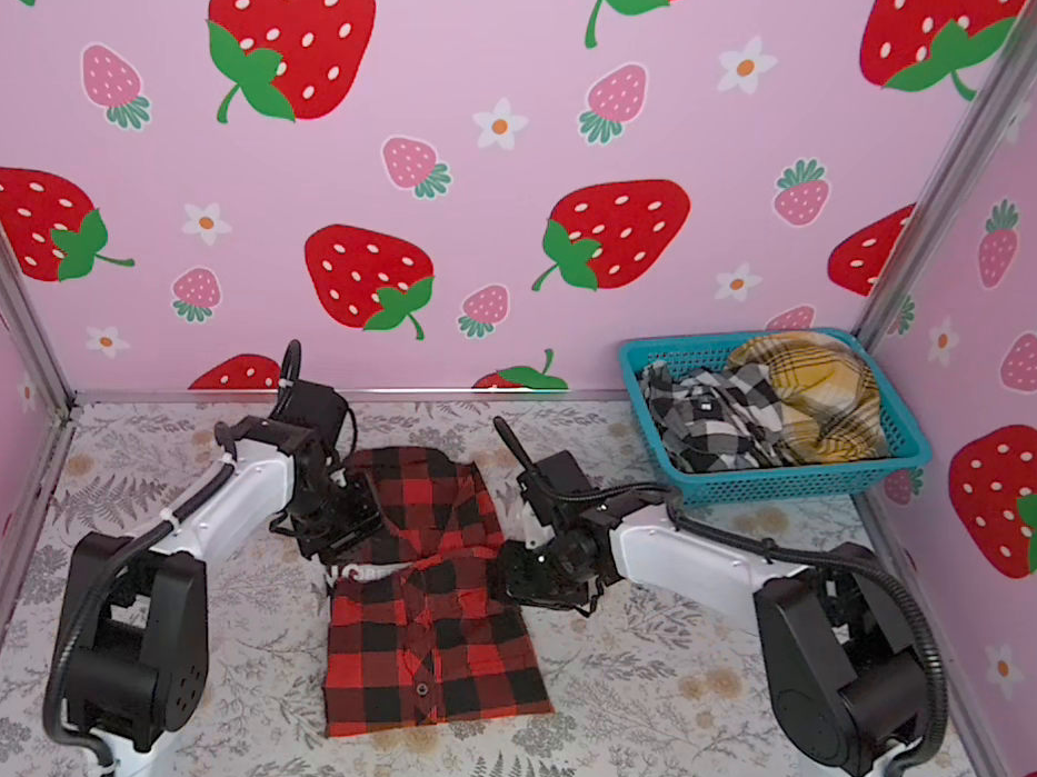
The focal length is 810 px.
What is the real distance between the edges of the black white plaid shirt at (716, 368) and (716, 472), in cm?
17.9
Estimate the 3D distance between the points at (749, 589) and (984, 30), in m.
0.743
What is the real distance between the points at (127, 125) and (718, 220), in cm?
74.5
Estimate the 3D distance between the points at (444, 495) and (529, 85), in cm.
50.5
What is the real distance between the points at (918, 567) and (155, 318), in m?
1.108
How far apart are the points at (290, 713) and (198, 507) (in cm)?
39.2
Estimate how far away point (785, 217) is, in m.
1.050
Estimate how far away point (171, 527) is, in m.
0.580
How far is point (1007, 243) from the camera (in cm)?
91.8
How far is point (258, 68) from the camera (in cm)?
90.3
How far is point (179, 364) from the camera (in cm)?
121.6
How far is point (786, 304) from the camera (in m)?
1.161
